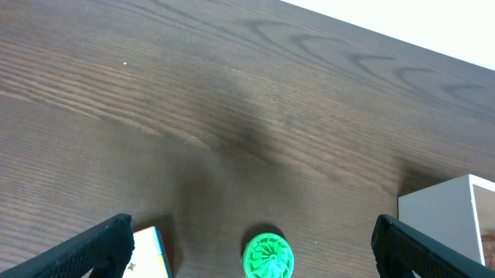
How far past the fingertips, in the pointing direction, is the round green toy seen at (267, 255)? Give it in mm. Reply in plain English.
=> The approach depth from the fingertips to the round green toy seen at (267, 255) is about 103 millimetres.
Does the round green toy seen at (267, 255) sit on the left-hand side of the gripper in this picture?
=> no
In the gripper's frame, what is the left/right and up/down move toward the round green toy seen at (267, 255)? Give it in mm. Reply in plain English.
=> The sideways and vertical offset from the gripper's axis to the round green toy seen at (267, 255) is 18 millimetres to the right and 143 millimetres down.
